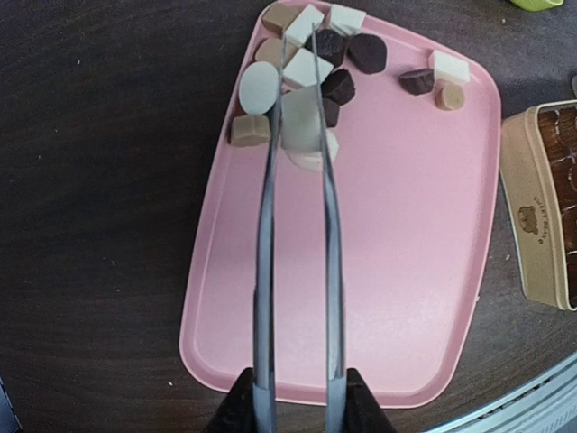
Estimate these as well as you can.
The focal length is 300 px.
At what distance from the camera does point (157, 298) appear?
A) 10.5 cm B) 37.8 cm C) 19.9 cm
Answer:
C) 19.9 cm
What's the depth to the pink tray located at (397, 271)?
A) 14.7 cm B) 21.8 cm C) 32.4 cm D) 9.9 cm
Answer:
B) 21.8 cm
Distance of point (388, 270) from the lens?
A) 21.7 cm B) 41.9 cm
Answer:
A) 21.7 cm
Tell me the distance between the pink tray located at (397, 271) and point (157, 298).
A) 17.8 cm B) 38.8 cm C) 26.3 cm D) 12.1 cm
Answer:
A) 17.8 cm
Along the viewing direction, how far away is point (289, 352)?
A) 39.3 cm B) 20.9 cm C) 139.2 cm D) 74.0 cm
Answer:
B) 20.9 cm
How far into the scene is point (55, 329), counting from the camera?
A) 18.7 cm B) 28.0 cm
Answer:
A) 18.7 cm
